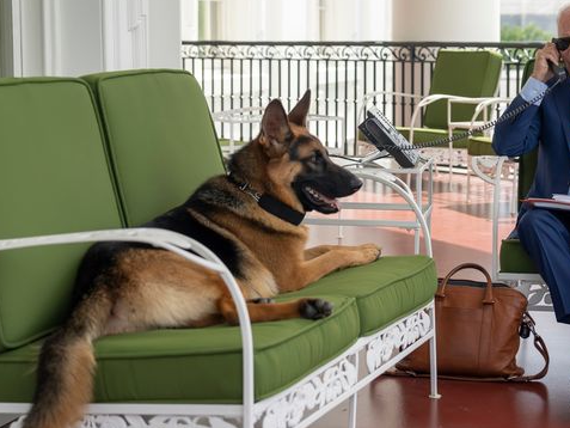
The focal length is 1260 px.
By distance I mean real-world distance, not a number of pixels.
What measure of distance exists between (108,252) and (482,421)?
4.34 feet

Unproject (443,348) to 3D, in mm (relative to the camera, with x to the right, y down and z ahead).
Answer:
(503, 426, 3975)

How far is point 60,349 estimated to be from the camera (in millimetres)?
2522

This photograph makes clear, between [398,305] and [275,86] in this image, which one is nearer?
[398,305]

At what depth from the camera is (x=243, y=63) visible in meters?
12.7

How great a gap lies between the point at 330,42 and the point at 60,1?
23.2 ft

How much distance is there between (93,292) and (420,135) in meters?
6.24

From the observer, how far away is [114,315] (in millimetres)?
2725

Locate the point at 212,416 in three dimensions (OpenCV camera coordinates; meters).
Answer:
(-0.14, 0.40, 2.51)

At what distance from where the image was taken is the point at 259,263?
3166 mm

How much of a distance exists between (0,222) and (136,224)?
22.7 inches

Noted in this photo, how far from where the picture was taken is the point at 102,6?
13.8 ft

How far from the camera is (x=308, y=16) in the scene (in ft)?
50.9

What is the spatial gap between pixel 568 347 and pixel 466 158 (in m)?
3.95

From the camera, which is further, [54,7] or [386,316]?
[54,7]

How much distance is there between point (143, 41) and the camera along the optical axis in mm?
4469

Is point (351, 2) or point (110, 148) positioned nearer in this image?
point (110, 148)

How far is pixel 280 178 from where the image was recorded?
10.6 ft

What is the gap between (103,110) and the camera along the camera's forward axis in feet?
10.6

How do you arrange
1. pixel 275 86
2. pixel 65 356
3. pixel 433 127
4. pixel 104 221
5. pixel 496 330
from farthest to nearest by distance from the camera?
pixel 275 86
pixel 433 127
pixel 496 330
pixel 104 221
pixel 65 356

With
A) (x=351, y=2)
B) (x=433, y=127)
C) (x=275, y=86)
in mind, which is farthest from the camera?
(x=351, y=2)

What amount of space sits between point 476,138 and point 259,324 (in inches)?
218

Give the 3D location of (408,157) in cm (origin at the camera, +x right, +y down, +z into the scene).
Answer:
(45, -21, 460)
